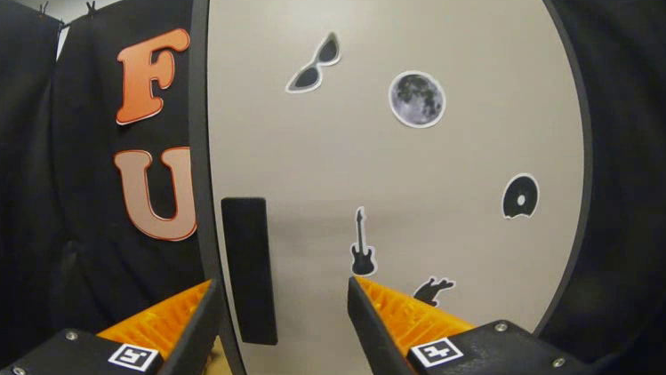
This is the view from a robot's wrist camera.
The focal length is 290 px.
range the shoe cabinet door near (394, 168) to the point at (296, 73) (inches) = 4
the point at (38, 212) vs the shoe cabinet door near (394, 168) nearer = shoe cabinet door near (394, 168)
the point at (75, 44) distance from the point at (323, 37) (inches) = 43
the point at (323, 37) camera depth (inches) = 7
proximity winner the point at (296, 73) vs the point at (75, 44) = point at (296, 73)
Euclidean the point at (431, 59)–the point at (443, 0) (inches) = 3
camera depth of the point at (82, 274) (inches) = 26
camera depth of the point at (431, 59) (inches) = 7
